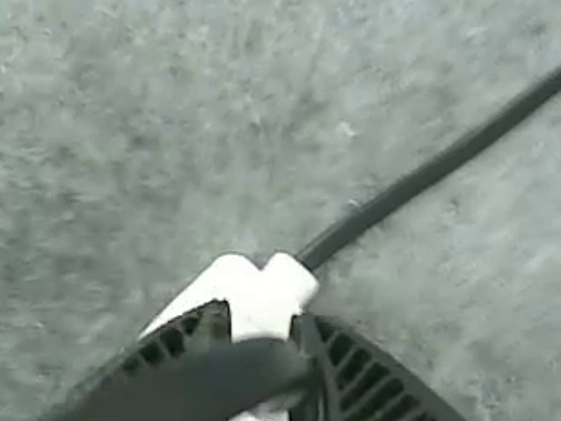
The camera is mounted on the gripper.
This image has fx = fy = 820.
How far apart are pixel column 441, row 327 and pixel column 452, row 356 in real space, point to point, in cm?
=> 0.7 centimetres.
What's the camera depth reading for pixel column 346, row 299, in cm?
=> 19.6 centimetres.
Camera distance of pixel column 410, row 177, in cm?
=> 20.0 centimetres.
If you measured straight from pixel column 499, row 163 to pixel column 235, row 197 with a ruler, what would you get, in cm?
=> 6.6 centimetres.
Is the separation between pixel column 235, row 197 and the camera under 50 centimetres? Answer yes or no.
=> Yes.
